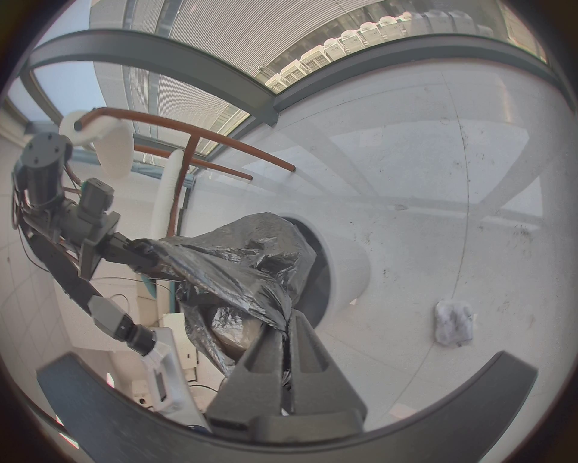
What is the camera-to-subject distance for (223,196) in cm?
116.0

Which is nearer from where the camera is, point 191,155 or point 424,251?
point 424,251

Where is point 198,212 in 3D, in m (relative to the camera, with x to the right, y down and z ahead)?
(-1.077, -0.241, 1.719)

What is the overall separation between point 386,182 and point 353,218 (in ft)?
0.44

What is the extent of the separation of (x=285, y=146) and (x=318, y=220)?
1.375ft

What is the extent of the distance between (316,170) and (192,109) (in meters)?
1.12

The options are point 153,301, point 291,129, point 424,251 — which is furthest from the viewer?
point 153,301

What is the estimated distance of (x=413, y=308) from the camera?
278 millimetres

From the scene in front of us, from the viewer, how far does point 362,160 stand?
0.41 m

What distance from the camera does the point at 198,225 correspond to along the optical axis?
1632 millimetres

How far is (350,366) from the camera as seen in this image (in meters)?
0.35

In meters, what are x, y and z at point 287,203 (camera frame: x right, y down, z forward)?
(-0.004, -0.116, 0.625)

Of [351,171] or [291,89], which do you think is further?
[291,89]

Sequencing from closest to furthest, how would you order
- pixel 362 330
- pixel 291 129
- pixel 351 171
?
1. pixel 362 330
2. pixel 351 171
3. pixel 291 129

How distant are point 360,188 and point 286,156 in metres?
0.40

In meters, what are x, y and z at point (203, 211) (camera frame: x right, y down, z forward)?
(-0.914, -0.223, 1.555)

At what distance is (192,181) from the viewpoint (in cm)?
220.4

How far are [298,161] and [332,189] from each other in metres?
0.22

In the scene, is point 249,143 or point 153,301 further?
point 153,301

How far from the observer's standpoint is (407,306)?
11.37 inches

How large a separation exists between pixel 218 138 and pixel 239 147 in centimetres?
7.3

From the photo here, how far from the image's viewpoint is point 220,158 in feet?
4.61

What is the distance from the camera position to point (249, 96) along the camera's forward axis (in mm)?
622
